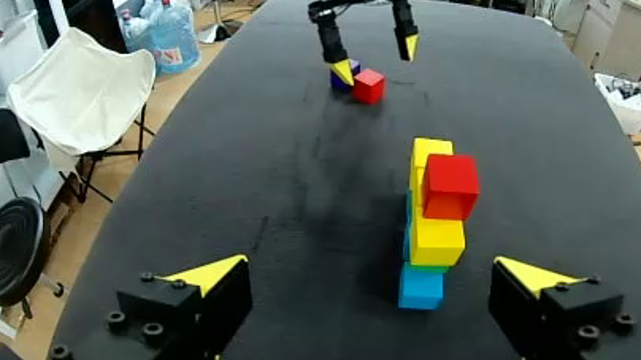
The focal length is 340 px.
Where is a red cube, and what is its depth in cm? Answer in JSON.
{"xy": [451, 187], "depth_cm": 19.4}
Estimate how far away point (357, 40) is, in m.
0.572
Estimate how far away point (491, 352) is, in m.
0.218
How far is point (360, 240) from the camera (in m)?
0.295
